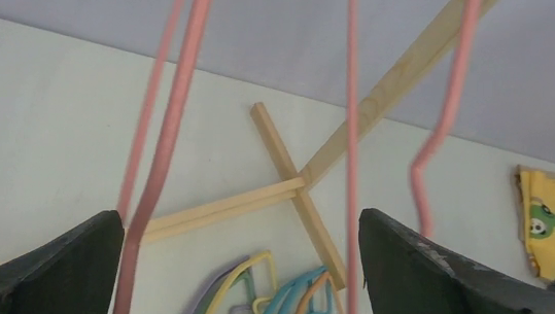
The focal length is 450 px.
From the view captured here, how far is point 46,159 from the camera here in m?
0.495

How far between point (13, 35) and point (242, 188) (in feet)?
1.187

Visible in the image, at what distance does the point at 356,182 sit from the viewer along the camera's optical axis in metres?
0.624

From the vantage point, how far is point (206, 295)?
0.477 metres

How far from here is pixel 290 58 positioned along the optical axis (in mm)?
626

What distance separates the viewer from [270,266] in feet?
1.721

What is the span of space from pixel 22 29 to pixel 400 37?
1.644 ft

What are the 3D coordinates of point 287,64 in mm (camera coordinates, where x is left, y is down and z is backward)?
(-13, -131, -636)

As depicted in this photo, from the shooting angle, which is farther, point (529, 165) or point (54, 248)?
point (529, 165)

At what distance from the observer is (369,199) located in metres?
0.635

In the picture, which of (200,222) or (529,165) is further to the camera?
(529,165)

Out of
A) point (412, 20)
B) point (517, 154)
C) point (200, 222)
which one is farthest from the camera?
point (517, 154)

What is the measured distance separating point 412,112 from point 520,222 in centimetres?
24.0

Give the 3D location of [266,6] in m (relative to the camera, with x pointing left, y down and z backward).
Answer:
(0.015, -0.187, -0.556)

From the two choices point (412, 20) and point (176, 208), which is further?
point (412, 20)

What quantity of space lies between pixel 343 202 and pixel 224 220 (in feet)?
0.568

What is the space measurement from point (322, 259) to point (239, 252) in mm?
106

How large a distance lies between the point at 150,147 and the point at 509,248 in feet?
1.776

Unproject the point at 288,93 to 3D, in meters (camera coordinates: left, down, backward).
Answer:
(-0.015, -0.097, -0.683)

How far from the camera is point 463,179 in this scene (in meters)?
0.724

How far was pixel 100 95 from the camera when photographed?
0.562 meters

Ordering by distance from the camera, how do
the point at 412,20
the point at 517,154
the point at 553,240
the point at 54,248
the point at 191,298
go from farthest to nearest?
1. the point at 517,154
2. the point at 553,240
3. the point at 412,20
4. the point at 191,298
5. the point at 54,248

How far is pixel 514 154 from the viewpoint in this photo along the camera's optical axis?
79.9 centimetres
